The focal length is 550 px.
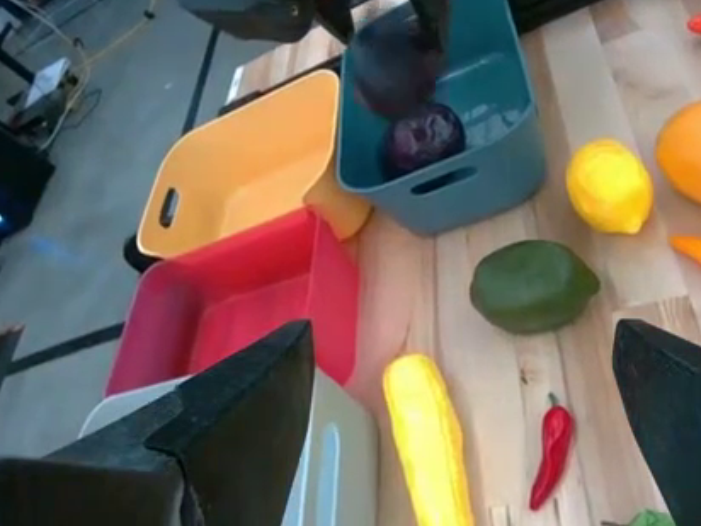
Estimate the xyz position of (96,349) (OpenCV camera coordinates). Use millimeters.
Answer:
(-979, 336, 2267)

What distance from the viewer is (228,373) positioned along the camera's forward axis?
0.084 metres

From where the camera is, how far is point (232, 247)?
45.6 centimetres

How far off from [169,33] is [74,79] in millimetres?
943

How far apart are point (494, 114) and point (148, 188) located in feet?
8.408

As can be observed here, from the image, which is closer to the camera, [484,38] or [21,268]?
[484,38]

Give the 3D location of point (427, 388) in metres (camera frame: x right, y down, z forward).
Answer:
(0.046, 0.073, 0.319)

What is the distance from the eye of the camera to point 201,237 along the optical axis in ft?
1.818

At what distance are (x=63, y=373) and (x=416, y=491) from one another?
2.340 metres

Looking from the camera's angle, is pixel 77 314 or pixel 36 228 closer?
pixel 77 314

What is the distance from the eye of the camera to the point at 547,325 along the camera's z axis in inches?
12.57

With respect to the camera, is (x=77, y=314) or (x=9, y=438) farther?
(x=77, y=314)

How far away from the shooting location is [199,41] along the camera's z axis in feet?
11.298

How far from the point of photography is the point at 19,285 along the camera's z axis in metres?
2.992

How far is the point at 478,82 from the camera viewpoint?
479mm

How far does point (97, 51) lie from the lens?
4.420 meters

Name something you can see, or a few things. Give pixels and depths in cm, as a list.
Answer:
- red basket [230,307]: 50.8 cm
- dark green fruit [535,283]: 30.8 cm
- small red chili [553,448]: 28.4 cm
- long yellow vegetable [429,450]: 30.0 cm
- purple round [422,137]: 41.2 cm
- lemon [609,184]: 31.2 cm

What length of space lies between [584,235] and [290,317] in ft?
0.785
